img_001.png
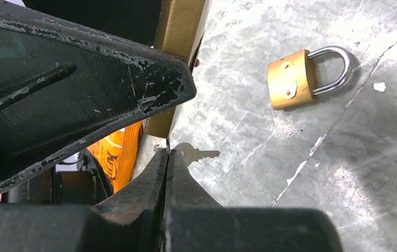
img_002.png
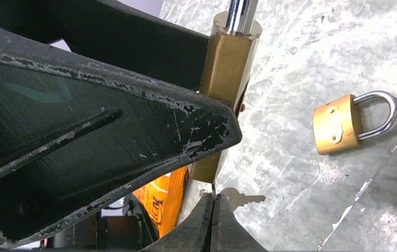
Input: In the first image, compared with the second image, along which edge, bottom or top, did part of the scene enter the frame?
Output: bottom
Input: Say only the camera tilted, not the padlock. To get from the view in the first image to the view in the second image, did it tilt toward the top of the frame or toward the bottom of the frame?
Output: toward the top of the frame
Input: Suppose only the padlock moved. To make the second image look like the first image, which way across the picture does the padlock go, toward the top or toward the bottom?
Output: toward the top
